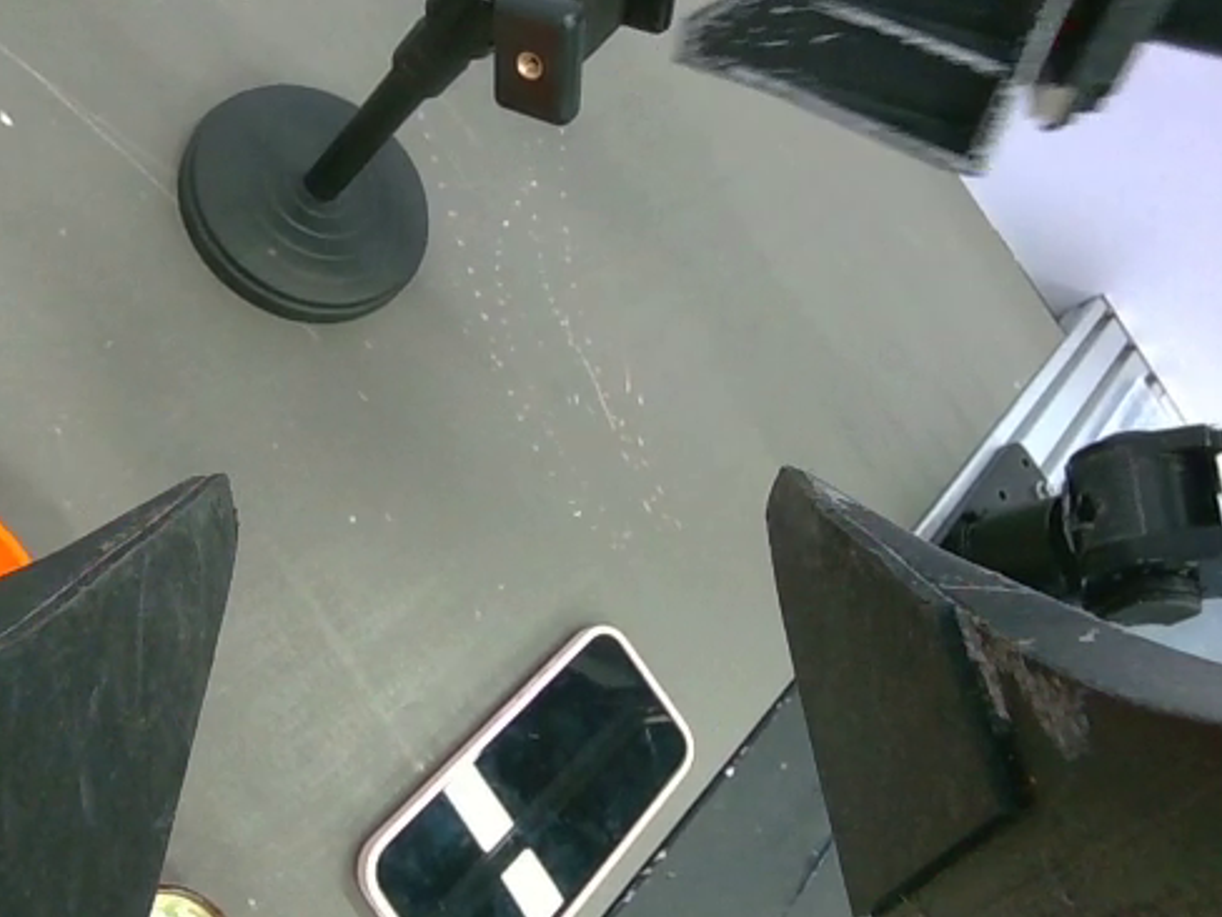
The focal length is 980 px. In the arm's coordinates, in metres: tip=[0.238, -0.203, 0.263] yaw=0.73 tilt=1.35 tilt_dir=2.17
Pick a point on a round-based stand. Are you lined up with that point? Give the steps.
Round-based stand: pixel (314, 259)
Going straight down, the gripper lands at: (176, 688)
Offset right in the image ≈ 0.028 m
Offset up in the image ≈ 0.172 m
Image right, in the arm's axes = (cos(yaw), sin(yaw)) = (cos(0.73), sin(0.73)) = (0.745, 0.667)
Image up, in the arm's axes = (-sin(yaw), cos(yaw)) = (-0.667, 0.745)
Move = offset right · image right + offset up · image up = 0.028 · (0.745, 0.667) + 0.172 · (-0.667, 0.745) = (-0.094, 0.147) m
Goal = tip + move = (0.238, -0.203) + (-0.094, 0.147) = (0.144, -0.056) m
Distance to move = √((-0.094)² + 0.147²) = 0.174 m
Lined up (within 0.02 m)? 0.174 ≥ 0.02, so no
